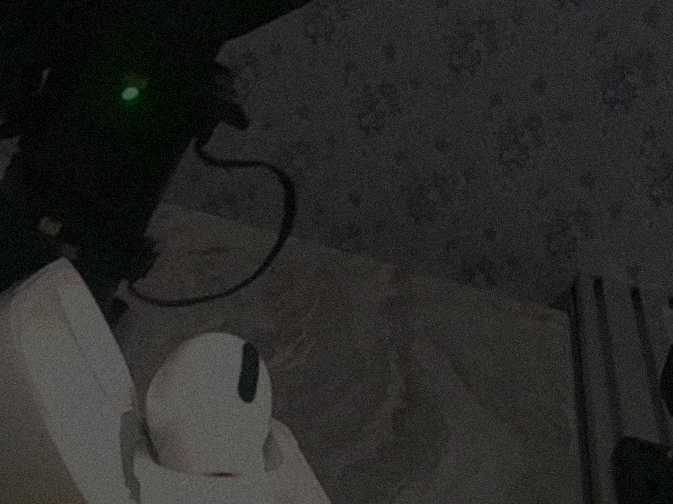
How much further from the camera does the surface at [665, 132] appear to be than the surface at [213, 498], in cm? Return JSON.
{"answer_cm": 60.4}
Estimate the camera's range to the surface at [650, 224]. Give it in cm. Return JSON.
{"answer_cm": 72.0}
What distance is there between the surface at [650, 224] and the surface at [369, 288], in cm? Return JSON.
{"answer_cm": 23.5}
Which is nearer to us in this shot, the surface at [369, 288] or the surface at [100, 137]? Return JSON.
{"answer": "surface at [100, 137]"}
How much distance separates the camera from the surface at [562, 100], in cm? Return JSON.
{"answer_cm": 68.9}
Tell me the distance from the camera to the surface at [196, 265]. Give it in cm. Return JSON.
{"answer_cm": 63.2}
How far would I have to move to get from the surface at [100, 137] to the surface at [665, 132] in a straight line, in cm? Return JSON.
{"answer_cm": 52.3}
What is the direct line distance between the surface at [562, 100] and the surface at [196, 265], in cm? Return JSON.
{"answer_cm": 30.7}
